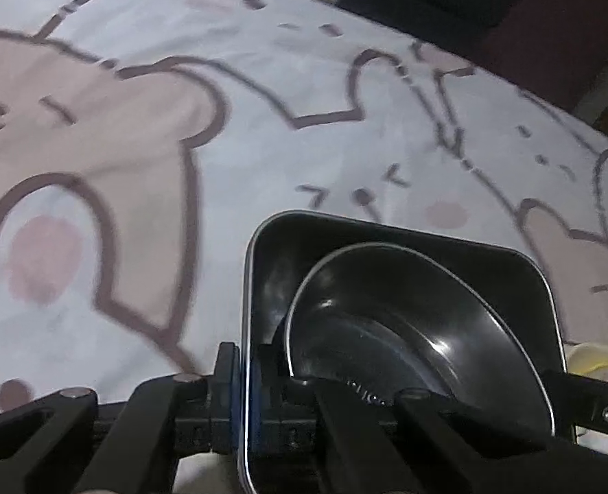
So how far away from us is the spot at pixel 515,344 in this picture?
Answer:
about 7 inches
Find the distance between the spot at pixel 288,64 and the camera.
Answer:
about 18 inches
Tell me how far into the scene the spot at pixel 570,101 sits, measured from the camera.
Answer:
about 83 inches
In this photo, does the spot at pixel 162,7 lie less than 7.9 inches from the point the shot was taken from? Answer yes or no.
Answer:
no
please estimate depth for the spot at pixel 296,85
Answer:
about 17 inches
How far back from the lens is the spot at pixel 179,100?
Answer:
about 15 inches
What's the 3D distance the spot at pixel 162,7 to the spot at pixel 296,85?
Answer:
about 6 inches
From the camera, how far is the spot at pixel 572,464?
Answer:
about 3 inches
